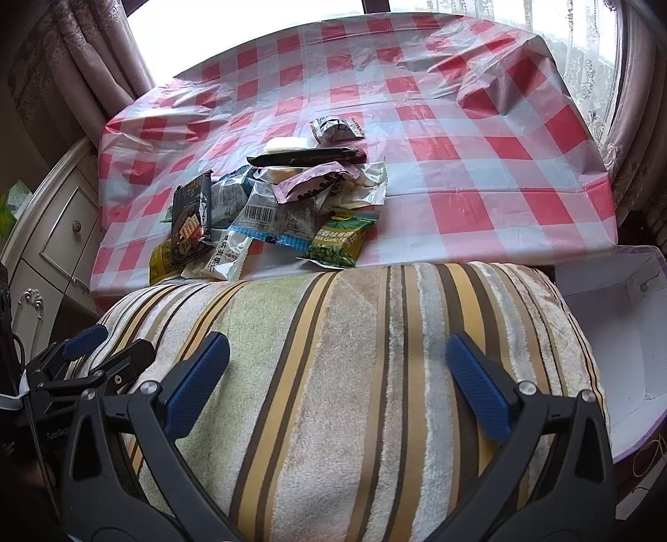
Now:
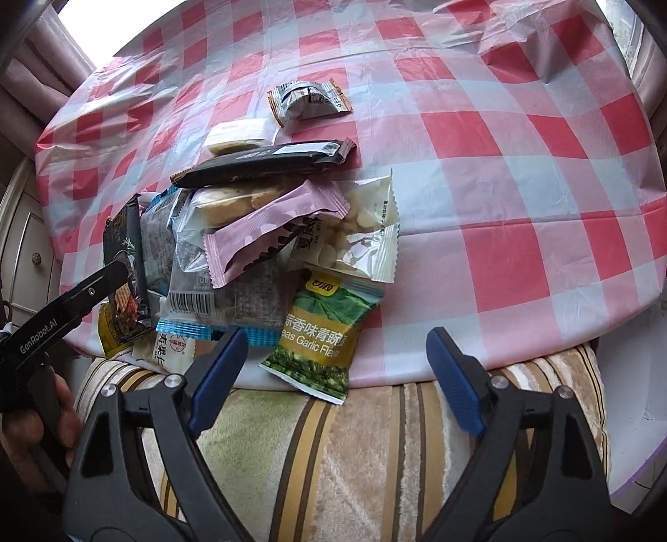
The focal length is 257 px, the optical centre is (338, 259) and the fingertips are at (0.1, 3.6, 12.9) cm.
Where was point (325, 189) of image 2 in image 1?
[347, 166]
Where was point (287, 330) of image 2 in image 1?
[318, 236]
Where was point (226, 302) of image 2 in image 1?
[282, 216]
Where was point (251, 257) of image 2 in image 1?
[303, 191]
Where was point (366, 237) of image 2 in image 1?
[368, 189]
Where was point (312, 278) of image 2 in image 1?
[335, 215]
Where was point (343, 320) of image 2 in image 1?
[353, 227]
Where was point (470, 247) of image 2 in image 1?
[434, 202]
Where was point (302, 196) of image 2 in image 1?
[335, 165]
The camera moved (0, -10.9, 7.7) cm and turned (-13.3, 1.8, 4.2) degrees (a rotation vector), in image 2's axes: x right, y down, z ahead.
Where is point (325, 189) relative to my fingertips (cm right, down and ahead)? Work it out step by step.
Same point in image 1: (347, 166)
Lens distortion: small
Without the rotation = (347, 166) rotated by (13.3, -1.8, -4.2) degrees = (329, 91)
Parallax in y = 91 - 189 = -98 px
Pixels from centre = 91 - 259 = -168 px
Depth = (focal length × move down - pixels from centre × move ahead) / parallax = (257 × (-10.9) - (-168) × 7.7) / (-98) = (-2801.3 - (-1293.6)) / (-98) = -1507.7 / (-98) = 15.4 cm
Right of the camera = (x - centre x) × depth / focal length = (325 - 338) × 15.4 / 257 = -0.8 cm
Down from the camera = (y - centre y) × depth / focal length = (189 - 259) × 15.4 / 257 = -4.2 cm
From the fingertips = (right, down, depth) - fingertips = (-0.8, -4.2, 15.4) - (0.1, 3.6, 12.9) = (-0.9, -7.8, 2.5) cm
If I closed now, would that point be between the fingertips? no
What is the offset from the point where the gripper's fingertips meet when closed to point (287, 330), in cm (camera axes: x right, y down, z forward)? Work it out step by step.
Same point in image 1: (318, 236)
Lens distortion: small
Without the rotation = (318, 236) rotated by (13.3, -1.8, -4.2) degrees = (305, 175)
Parallax in y = 175 - 330 = -155 px
Pixels from centre = 175 - 259 = -84 px
Depth = (focal length × move down - pixels from centre × move ahead) / parallax = (257 × (-10.9) - (-84) × 7.7) / (-155) = (-2801.3 - (-646.8)) / (-155) = -2154.5 / (-155) = 13.9 cm
Right of the camera ≈ -2.9 cm
Down from the camera ≈ 4.0 cm
From the fingertips = (right, down, depth) - fingertips = (-2.9, 4.0, 13.9) - (0.1, 3.6, 12.9) = (-3.0, 0.4, 1.0) cm
If I closed now, would that point be between the fingertips? maybe
